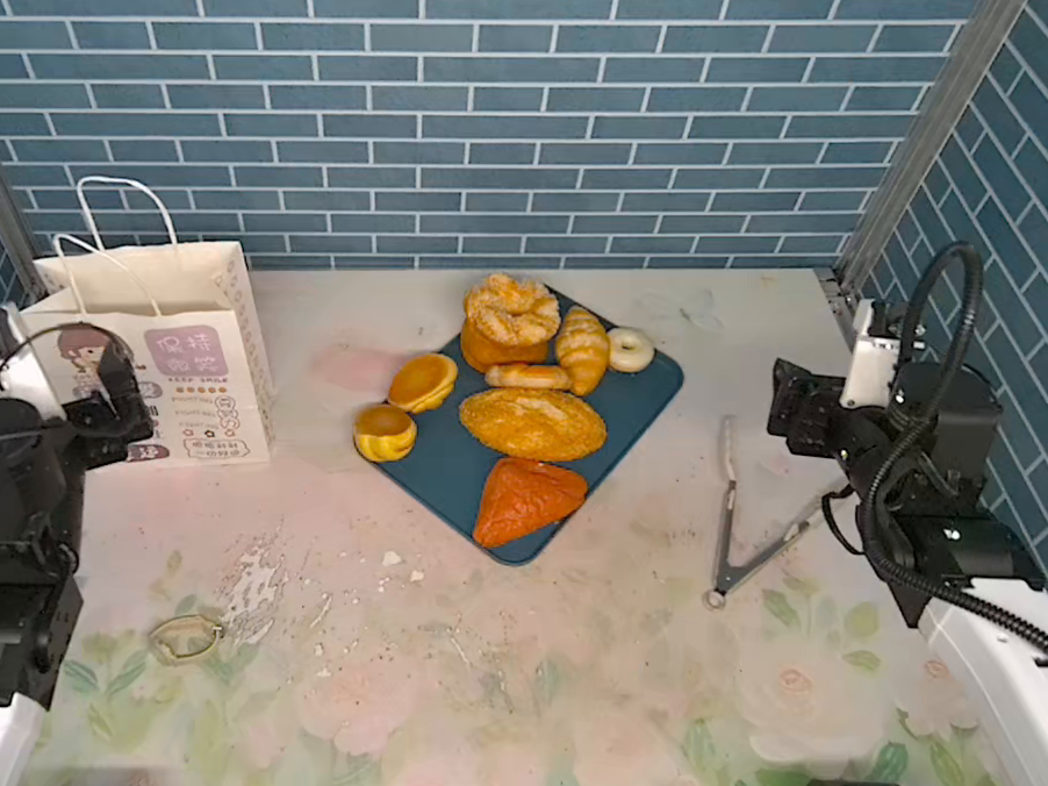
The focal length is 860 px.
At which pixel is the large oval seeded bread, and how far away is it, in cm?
(497, 422), 101.9 cm
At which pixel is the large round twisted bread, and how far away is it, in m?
(499, 306), 1.120 m
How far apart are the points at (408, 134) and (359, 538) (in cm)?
51.9
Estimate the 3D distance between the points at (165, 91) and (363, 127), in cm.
24.8
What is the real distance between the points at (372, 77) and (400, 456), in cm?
45.9
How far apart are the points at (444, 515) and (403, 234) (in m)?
0.448
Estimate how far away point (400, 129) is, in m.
1.099
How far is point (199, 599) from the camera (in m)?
0.929
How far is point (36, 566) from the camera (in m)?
0.517
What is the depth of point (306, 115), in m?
1.101
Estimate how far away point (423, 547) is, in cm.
97.1
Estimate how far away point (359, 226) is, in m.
1.230
